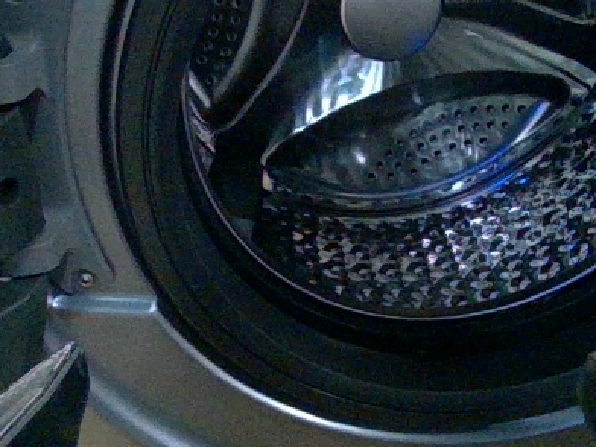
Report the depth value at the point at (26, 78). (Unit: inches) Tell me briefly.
Around 9.9 inches.
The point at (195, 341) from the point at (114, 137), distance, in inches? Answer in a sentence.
I get 5.4 inches.
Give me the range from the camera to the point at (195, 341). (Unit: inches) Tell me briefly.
14.3 inches, roughly.
